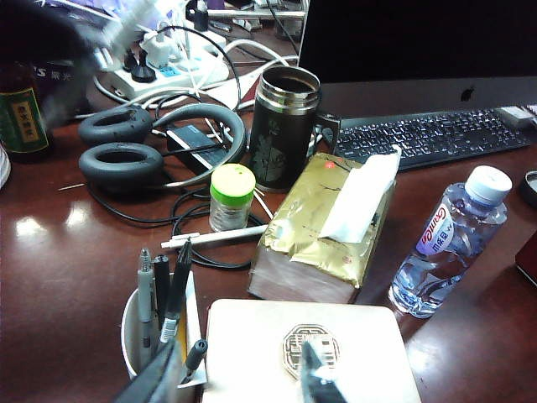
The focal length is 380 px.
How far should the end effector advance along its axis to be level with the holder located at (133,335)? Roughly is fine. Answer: roughly 13 centimeters
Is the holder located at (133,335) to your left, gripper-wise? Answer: yes
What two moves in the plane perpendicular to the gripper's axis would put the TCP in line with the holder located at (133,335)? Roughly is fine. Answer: 10 centimeters left / 15 centimeters down
